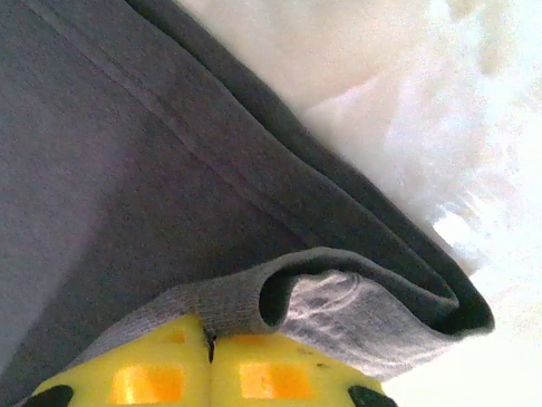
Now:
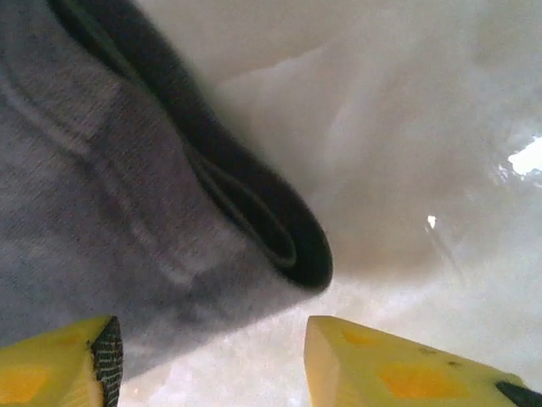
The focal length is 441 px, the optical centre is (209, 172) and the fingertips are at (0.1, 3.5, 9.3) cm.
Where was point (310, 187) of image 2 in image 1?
[377, 174]
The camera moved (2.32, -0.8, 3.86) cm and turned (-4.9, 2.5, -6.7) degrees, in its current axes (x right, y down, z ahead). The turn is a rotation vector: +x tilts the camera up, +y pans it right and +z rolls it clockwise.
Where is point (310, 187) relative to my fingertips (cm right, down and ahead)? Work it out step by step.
In image 1: (377, 174)
Lens distortion: small
With the camera's turn undone = (377, 174) rotated by (4.9, -2.5, 6.7) degrees = (356, 155)
Shift in x = 356 − 310 = 46 px
Pixels from centre = 356 − 209 = 147 px
Depth = (focal length × move right − pixels from centre × move ahead) ÷ shift = (441 × 2.32 − 147 × 3.86) ÷ 46 = (1023.12 − 567.42) ÷ 46 = 455.7 ÷ 46 = 9.9 cm
Right of the camera = (x − centre x) × depth ÷ focal length = (310 − 209) × 9.9 ÷ 441 = 2.3 cm
Down from the camera = (y − centre y) × depth ÷ focal length = (187 − 172) × 9.9 ÷ 441 = 0.3 cm
From the fingertips = (right, down, depth) − fingertips = (2.3, 0.3, 9.9) − (0.1, 3.5, 9.3) = (2.2, -3.2, 0.6) cm
Between the fingers? no
